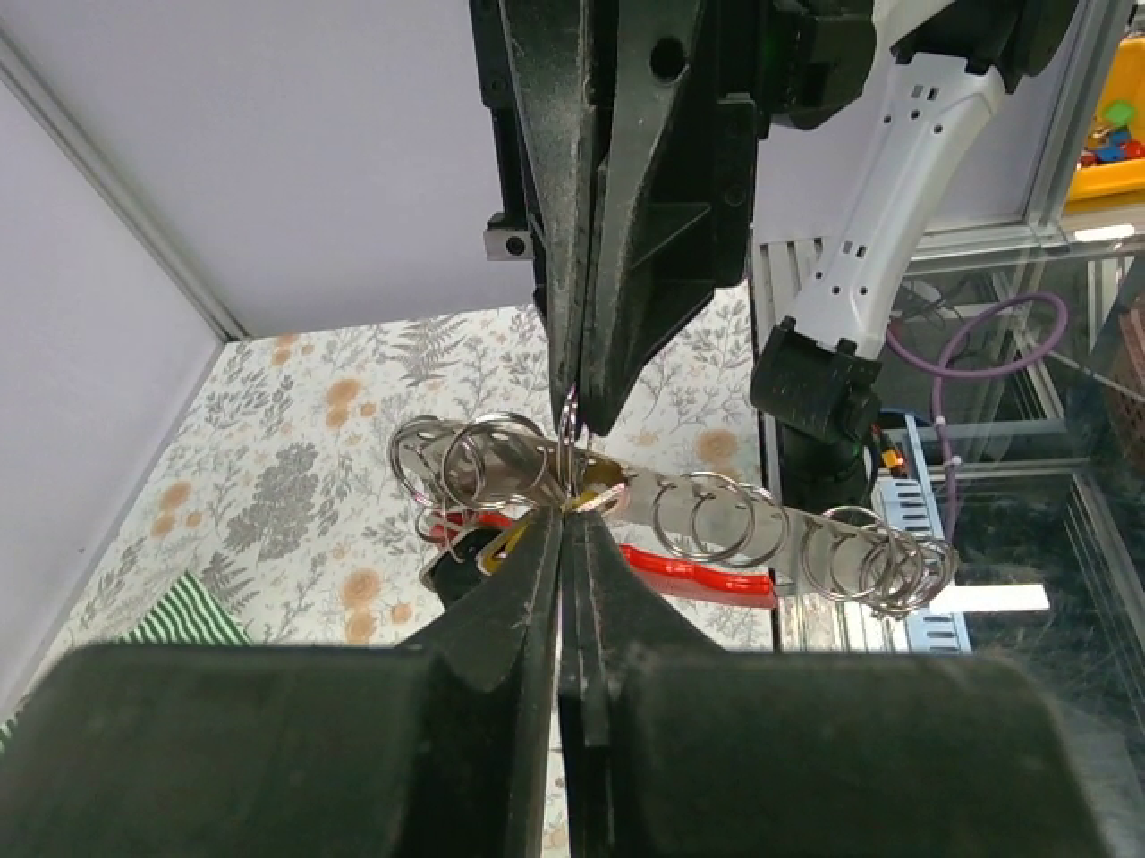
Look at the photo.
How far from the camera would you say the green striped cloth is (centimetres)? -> roughly 65.8 centimetres
